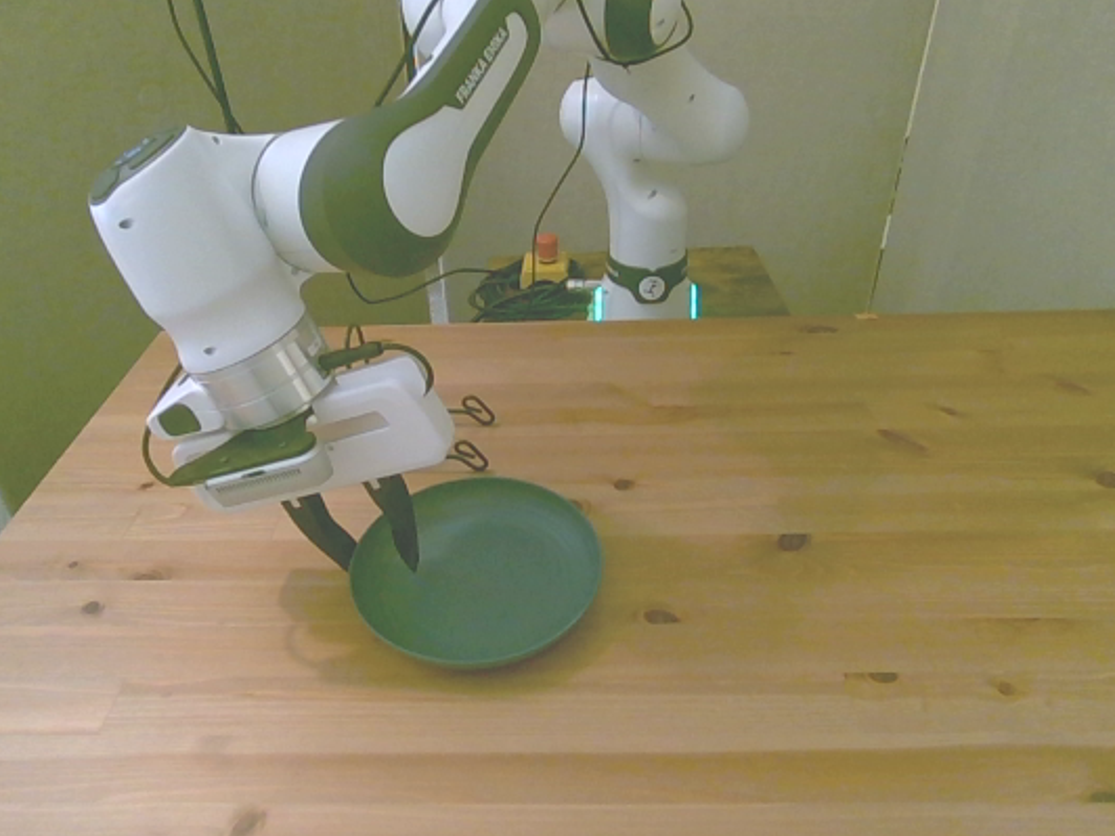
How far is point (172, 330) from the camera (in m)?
0.50
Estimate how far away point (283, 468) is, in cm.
57.9
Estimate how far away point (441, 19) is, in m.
0.58
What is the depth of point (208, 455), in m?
0.58
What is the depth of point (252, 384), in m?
0.51
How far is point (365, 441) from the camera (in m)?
0.56
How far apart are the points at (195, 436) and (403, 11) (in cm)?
35.7
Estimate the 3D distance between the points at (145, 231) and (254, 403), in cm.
12.1
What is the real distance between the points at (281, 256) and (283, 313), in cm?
4.5
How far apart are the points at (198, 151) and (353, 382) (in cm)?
16.6
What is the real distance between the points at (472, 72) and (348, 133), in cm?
10.8
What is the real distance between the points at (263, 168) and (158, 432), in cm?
19.1
